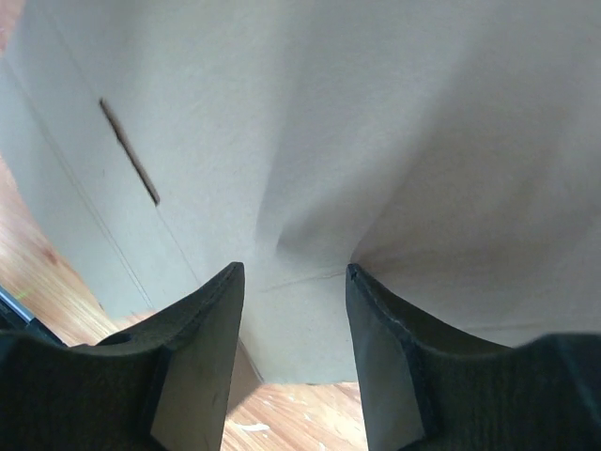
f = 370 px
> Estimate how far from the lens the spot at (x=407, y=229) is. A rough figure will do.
5 inches
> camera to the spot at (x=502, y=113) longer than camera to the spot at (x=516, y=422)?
yes
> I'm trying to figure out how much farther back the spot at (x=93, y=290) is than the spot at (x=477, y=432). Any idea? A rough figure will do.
9 inches
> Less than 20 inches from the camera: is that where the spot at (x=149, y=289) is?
yes
